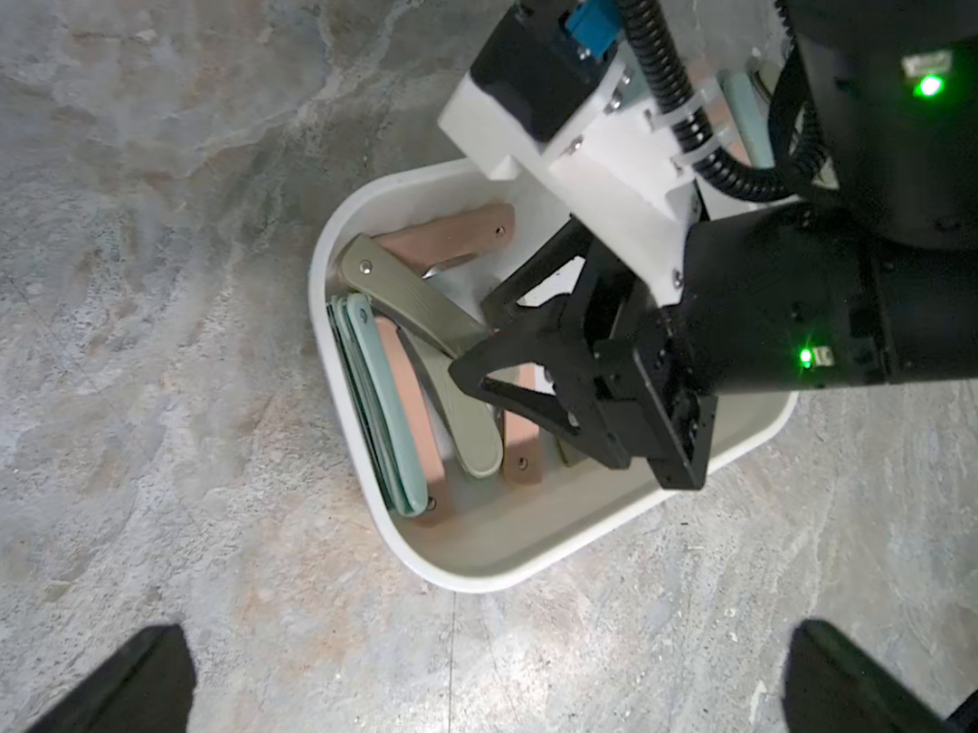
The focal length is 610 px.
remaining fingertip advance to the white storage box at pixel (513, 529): 14 cm
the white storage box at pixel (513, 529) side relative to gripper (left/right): right
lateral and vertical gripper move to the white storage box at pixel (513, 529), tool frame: 2 cm right; 12 cm down
